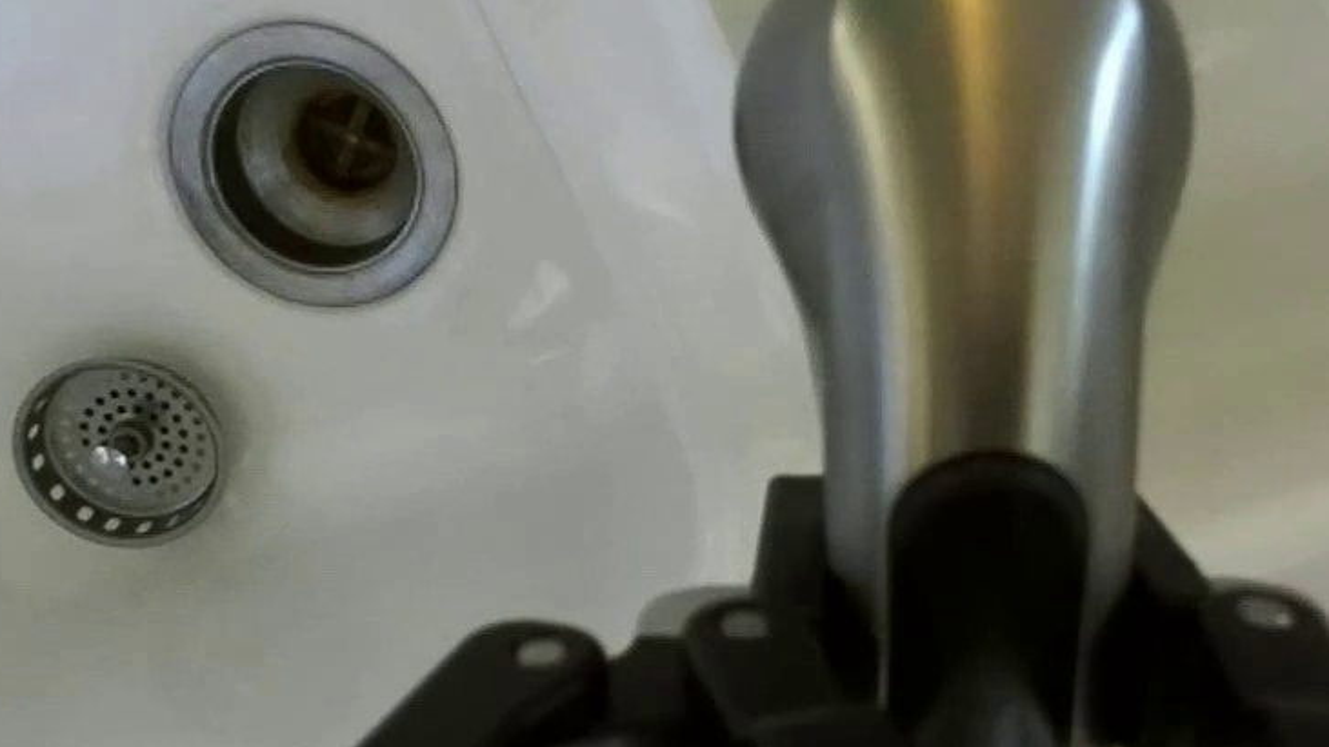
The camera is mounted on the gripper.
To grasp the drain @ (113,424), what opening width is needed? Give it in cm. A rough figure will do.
9 centimeters

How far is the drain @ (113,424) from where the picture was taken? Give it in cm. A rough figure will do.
56 centimeters

